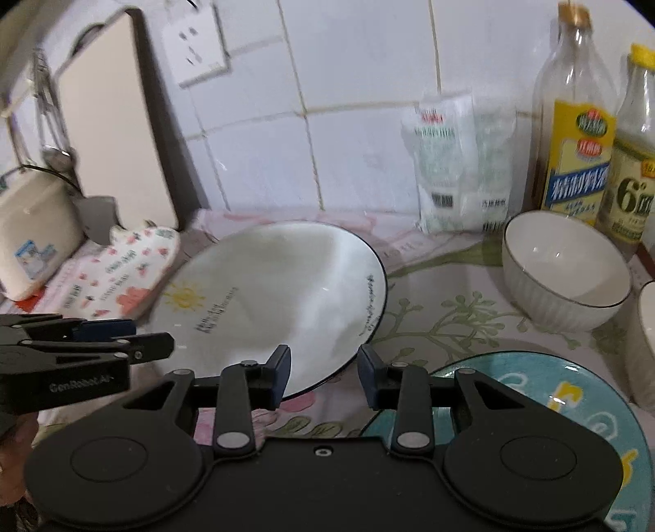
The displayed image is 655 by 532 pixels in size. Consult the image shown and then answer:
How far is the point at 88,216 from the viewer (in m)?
0.458

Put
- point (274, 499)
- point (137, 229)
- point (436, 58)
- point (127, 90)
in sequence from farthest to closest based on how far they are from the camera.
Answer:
point (137, 229)
point (127, 90)
point (436, 58)
point (274, 499)

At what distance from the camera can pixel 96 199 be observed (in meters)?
0.432

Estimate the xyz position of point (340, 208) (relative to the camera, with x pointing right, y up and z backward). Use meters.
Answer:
(0.024, 0.097, -0.381)

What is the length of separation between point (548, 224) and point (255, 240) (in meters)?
0.284

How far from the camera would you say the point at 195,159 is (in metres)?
0.393

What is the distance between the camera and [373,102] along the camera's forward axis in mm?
279

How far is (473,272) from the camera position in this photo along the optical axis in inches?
10.07

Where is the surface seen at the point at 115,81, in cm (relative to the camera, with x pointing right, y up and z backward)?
(-29.4, 28.9, -28.7)

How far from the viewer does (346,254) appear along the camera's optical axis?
0.869 feet

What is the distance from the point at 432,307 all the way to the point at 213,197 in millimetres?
354

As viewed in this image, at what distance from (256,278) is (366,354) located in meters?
0.185

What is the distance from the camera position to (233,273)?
286 millimetres

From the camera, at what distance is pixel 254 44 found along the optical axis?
0.847 ft

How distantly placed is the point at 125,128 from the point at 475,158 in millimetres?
454

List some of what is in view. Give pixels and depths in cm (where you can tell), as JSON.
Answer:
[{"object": "white ribbed bowl", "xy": [565, 274], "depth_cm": 21.6}, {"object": "cutting board", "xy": [119, 123], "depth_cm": 32.9}, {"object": "cream container", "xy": [33, 242]}, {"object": "teal plate", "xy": [573, 409]}, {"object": "white packet", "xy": [463, 164], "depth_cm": 25.4}]

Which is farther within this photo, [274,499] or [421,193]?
[421,193]

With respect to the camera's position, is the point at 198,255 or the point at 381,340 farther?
the point at 198,255
